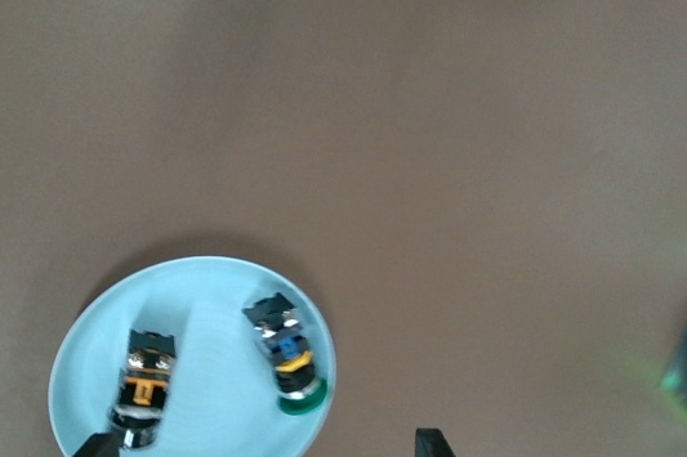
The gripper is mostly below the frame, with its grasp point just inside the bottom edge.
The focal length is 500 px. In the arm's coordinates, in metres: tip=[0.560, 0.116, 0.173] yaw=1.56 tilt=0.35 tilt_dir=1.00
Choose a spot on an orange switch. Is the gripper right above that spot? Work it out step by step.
Orange switch: at (147, 388)
Spot straight below the gripper: (205, 278)
Error right in the image ~ -0.043 m
Error up in the image ~ -0.055 m
Image right, in the arm's axes = (cos(yaw), sin(yaw)) = (cos(1.56), sin(1.56)) = (0.011, 1.000)
Image up, in the arm's axes = (-sin(yaw), cos(yaw)) = (-1.000, 0.011)
Move = error right * image right + error up * image up = -0.043 * (0.011, 1.000) + (-0.055) * (-1.000, 0.011) = (0.055, -0.044) m
Target = tip + move = (0.560, 0.116) + (0.055, -0.044) = (0.615, 0.072) m
Length of the move = sqrt(0.055**2 + (-0.044)**2) = 0.070 m
Lined up (within 0.02 m)? 0.070 >= 0.02, so no
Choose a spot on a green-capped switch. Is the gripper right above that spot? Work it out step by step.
Green-capped switch: at (288, 361)
Spot straight below the gripper: (205, 278)
Error right in the image ~ 0.046 m
Error up in the image ~ -0.053 m
Image right, in the arm's axes = (cos(yaw), sin(yaw)) = (cos(1.56), sin(1.56)) = (0.011, 1.000)
Image up, in the arm's axes = (-sin(yaw), cos(yaw)) = (-1.000, 0.011)
Move = error right * image right + error up * image up = 0.046 * (0.011, 1.000) + (-0.053) * (-1.000, 0.011) = (0.054, 0.045) m
Target = tip + move = (0.560, 0.116) + (0.054, 0.045) = (0.614, 0.161) m
Length of the move = sqrt(0.054**2 + 0.045**2) = 0.070 m
Lined up (within 0.02 m)? 0.070 >= 0.02, so no
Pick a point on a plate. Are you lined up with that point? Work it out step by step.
Plate: at (213, 446)
Spot straight below the gripper: (205, 278)
Error right in the image ~ -0.004 m
Error up in the image ~ -0.129 m
Image right, in the arm's axes = (cos(yaw), sin(yaw)) = (cos(1.56), sin(1.56)) = (0.011, 1.000)
Image up, in the arm's axes = (-sin(yaw), cos(yaw)) = (-1.000, 0.011)
Move = error right * image right + error up * image up = -0.004 * (0.011, 1.000) + (-0.129) * (-1.000, 0.011) = (0.129, -0.005) m
Target = tip + move = (0.560, 0.116) + (0.129, -0.005) = (0.689, 0.111) m
Length of the move = sqrt(0.129**2 + (-0.005)**2) = 0.129 m
Lined up (within 0.02 m)? 0.129 >= 0.02, so no
